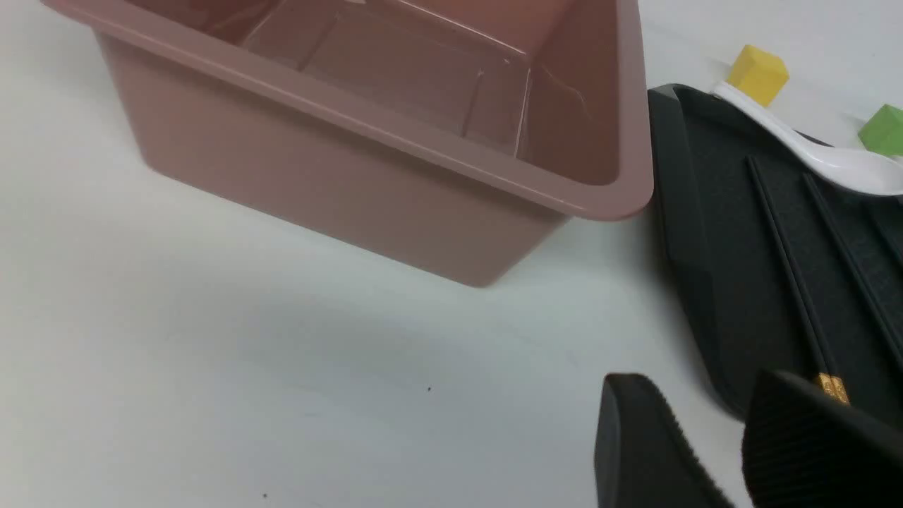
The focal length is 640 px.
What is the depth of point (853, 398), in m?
0.327
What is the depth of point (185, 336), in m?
0.227
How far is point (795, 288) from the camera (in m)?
0.371
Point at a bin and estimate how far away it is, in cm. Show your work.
Position in the image: (338, 176)
Opposite edges: (136, 143), (649, 143)
Apparent span = 649 − 136 = 513 px
True span ≈ 20.3 cm
Depth = focal length × true span ÷ apparent span = 640 × 20.3 ÷ 513 = 25.3 cm
